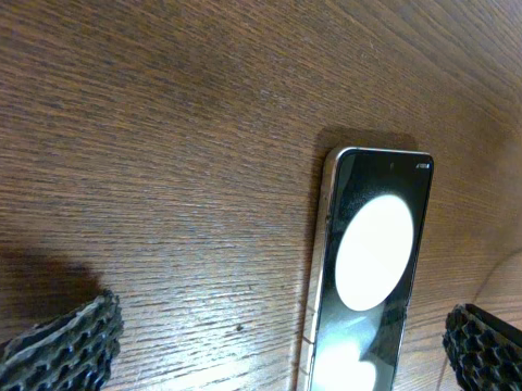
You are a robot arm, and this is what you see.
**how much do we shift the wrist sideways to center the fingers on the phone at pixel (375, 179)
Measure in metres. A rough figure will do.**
right by 0.04

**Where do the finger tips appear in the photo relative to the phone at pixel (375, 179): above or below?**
below

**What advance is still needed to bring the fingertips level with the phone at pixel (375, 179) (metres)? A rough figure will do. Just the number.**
0.07

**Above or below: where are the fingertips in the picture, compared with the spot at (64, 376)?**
above

